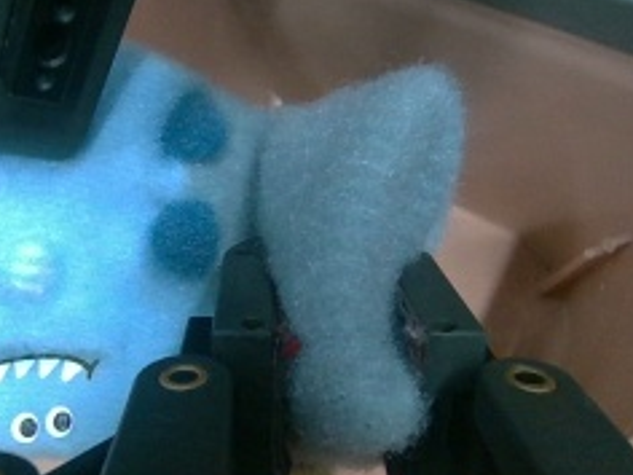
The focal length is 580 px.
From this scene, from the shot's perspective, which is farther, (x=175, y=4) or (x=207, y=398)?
(x=175, y=4)

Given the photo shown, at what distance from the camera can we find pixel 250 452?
75 millimetres

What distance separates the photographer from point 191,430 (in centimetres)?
5.9

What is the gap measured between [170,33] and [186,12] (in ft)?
0.037

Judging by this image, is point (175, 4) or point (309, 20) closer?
point (309, 20)

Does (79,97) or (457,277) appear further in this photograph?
(457,277)

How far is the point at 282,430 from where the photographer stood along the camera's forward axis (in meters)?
0.080

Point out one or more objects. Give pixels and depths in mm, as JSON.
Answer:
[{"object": "fuzzy light-blue plush monster toy", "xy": [89, 256], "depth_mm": 85}]

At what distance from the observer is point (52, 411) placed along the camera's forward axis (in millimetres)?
84

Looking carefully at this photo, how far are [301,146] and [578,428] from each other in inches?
2.11

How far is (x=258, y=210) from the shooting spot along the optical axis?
9.3cm

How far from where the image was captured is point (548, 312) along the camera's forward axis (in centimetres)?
15.9

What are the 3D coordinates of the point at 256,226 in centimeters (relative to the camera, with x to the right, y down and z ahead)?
(-1.0, -0.2, 9.4)

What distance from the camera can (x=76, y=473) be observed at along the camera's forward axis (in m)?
0.063

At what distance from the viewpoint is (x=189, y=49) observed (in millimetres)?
162

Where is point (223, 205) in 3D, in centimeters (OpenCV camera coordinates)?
(-1.5, -0.5, 9.1)

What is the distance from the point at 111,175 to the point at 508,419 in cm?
6.3

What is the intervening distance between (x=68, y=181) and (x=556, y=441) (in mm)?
79
